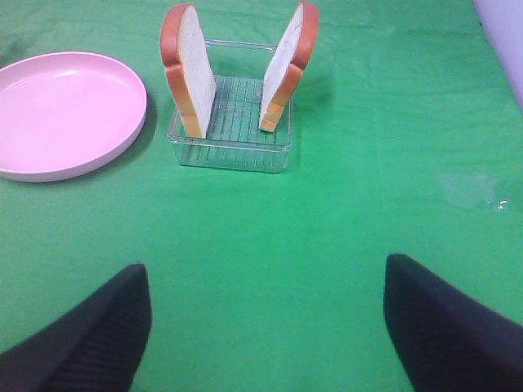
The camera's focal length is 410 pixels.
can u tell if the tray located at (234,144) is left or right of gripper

Left.

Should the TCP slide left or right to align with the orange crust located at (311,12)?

Right.

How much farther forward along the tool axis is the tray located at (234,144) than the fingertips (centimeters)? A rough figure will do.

31 centimeters.

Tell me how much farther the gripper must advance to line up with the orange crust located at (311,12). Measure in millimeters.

379 millimeters.

